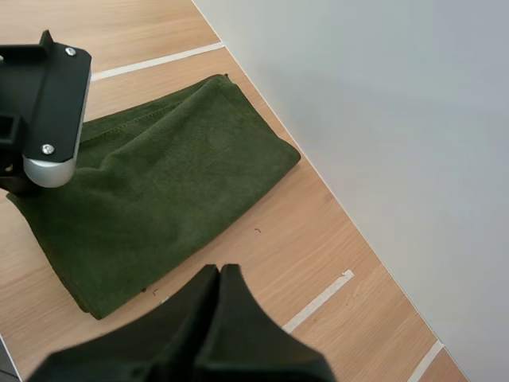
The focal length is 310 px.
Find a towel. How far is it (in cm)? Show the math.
Pixel: (159, 191)
Opposite edges: (47, 257), (251, 104)
Size in pixels = √((251 − 47)² + (257 − 104)²) = 255 px
Real size ≈ 35.5 cm
Depth = focal length × real size ÷ size in pixels = 310 × 35.5 ÷ 255 = 43.2 cm
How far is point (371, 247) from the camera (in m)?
0.488
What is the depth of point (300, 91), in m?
0.464
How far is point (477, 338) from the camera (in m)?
0.406
